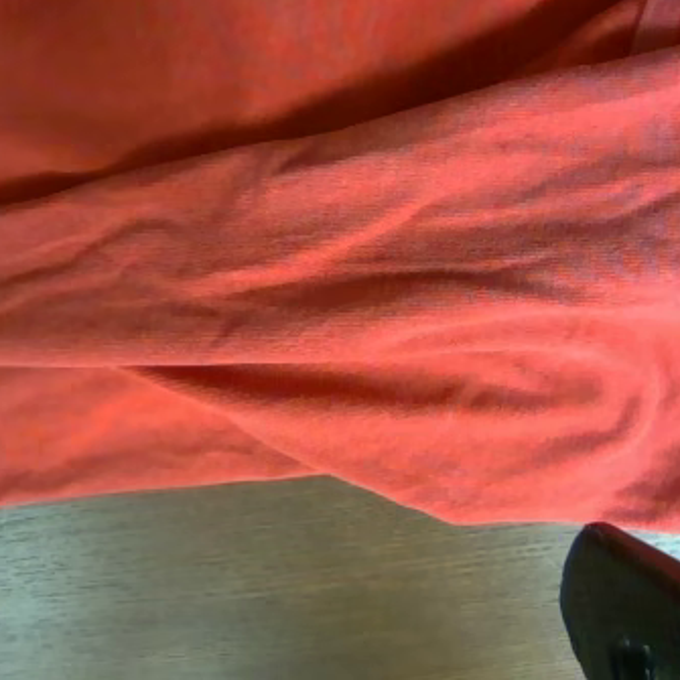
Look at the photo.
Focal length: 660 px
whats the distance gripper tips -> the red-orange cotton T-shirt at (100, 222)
I estimate 0.13 metres.

